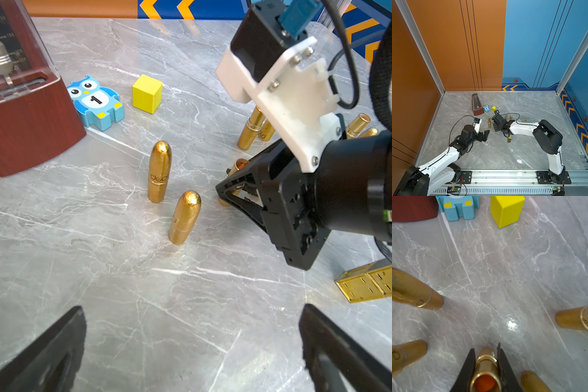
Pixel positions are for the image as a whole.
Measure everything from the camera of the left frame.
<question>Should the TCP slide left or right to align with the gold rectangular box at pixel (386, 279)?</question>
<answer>Right</answer>
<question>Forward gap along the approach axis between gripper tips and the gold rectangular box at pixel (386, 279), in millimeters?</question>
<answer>72 mm</answer>
